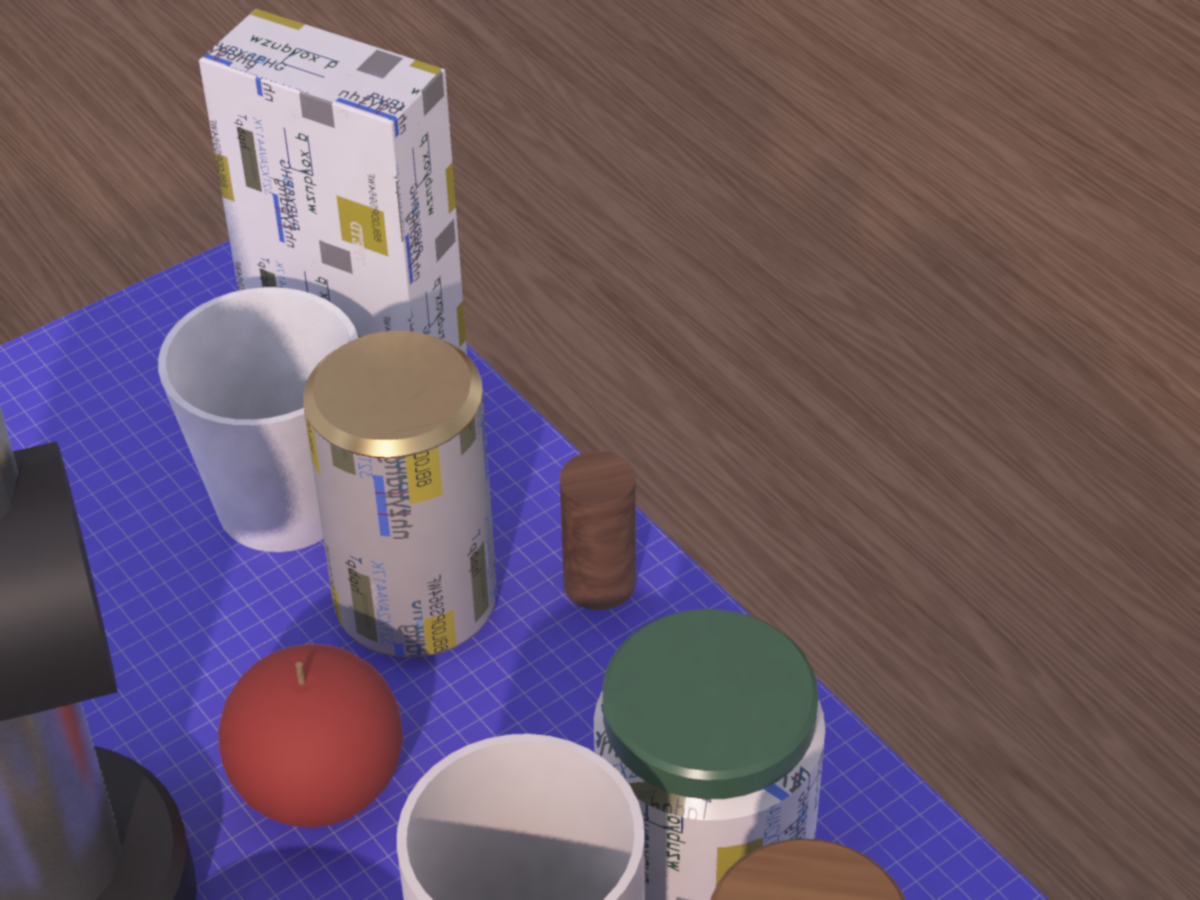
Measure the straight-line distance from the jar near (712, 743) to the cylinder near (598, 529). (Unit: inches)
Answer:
6.1 inches.
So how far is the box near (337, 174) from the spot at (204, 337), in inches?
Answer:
3.6 inches.
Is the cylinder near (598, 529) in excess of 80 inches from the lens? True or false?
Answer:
False.
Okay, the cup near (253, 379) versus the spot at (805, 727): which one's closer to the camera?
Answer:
The spot at (805, 727).
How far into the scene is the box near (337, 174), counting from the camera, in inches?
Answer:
35.1 inches.
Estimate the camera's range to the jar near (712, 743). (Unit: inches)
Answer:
29.4 inches.
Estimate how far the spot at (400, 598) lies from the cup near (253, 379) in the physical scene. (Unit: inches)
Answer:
5.3 inches.
